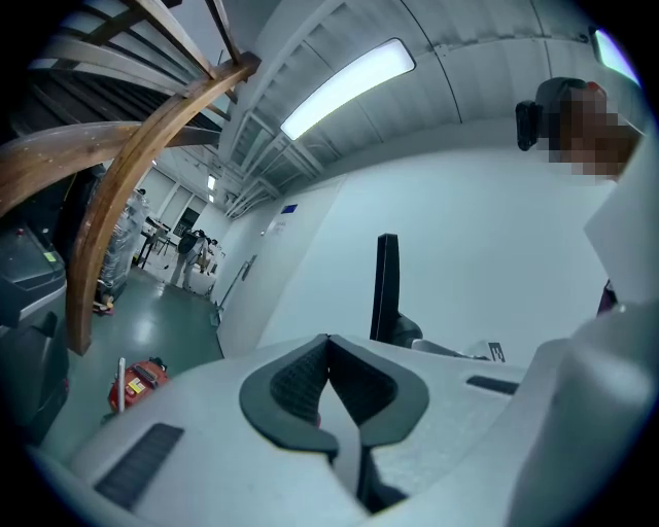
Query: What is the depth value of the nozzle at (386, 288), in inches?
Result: Its depth is about 7.8 inches.
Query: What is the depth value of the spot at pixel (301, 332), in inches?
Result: Its depth is about 31.7 inches.
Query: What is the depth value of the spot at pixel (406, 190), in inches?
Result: Its depth is about 31.0 inches.
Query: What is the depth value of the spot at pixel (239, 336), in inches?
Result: Its depth is about 47.5 inches.
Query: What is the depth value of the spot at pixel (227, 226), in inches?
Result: Its depth is about 209.4 inches.
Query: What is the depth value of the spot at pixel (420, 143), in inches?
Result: Its depth is about 34.3 inches.
